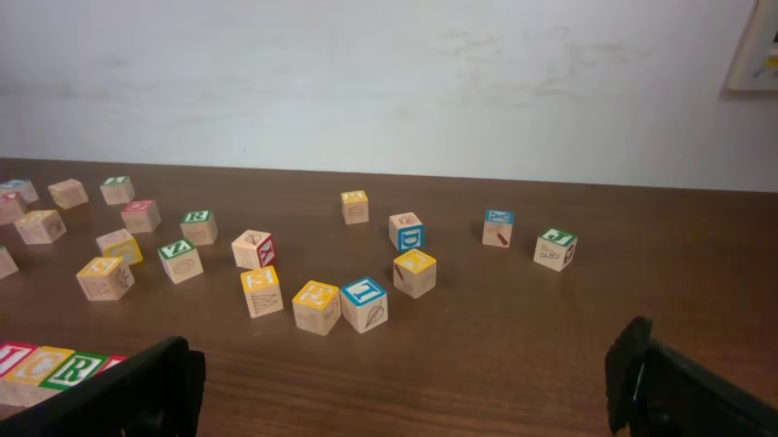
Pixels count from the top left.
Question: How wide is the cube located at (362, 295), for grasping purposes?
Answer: 4.2 cm.

